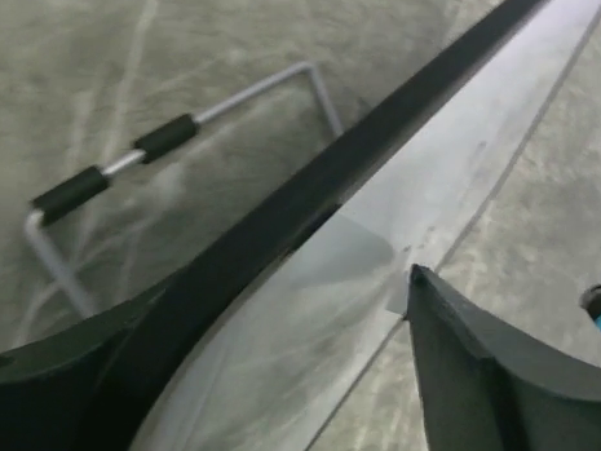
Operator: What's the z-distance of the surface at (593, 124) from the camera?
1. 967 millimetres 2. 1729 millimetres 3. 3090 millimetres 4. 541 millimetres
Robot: 4
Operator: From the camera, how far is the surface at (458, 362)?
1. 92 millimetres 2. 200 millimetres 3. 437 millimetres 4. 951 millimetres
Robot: 1
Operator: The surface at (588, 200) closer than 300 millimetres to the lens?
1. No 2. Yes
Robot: 1
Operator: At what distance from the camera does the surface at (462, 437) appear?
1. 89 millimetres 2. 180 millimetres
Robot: 1
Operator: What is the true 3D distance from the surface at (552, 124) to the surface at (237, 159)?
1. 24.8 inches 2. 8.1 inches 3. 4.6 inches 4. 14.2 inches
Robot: 4
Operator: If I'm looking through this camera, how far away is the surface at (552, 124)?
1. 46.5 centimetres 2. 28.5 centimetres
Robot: 1
